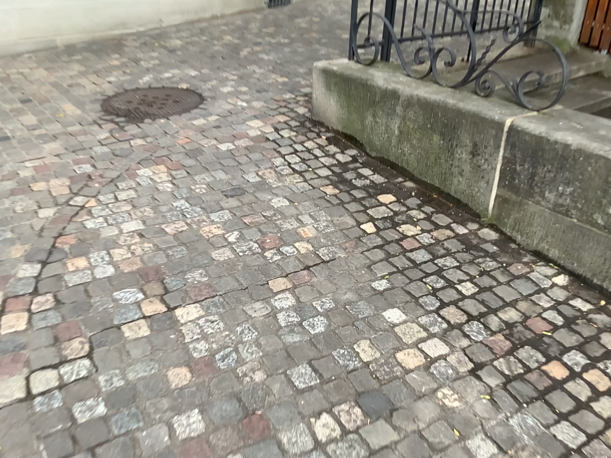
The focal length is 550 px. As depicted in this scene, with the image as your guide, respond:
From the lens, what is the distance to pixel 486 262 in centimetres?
254

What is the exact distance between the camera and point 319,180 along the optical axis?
10.3ft

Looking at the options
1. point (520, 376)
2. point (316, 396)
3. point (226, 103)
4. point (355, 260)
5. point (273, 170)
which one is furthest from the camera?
point (226, 103)

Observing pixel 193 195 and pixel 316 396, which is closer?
pixel 316 396

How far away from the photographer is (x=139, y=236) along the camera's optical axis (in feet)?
8.38

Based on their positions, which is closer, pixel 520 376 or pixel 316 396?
pixel 316 396

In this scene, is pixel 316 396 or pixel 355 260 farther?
pixel 355 260

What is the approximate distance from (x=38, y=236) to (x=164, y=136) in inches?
51.3

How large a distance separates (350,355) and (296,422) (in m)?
0.36

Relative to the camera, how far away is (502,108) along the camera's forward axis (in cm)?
270

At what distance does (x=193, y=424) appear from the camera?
1.66m

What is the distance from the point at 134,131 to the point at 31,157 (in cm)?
68

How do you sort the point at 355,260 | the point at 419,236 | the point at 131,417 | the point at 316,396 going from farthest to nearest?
the point at 419,236, the point at 355,260, the point at 316,396, the point at 131,417

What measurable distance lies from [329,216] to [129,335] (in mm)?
1225

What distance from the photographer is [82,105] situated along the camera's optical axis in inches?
159

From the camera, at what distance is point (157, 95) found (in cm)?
429

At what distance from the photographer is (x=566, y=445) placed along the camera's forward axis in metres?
1.68

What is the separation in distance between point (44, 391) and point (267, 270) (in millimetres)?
997

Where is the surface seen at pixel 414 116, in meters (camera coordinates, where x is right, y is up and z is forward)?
(0.61, 0.63, 3.03)

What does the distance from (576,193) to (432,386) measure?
3.66 ft

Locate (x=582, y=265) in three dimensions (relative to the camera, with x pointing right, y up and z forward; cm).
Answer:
(122, -16, 242)

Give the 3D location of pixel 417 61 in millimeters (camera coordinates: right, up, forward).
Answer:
(878, 1311, 4298)

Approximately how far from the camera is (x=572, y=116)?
8.61 ft
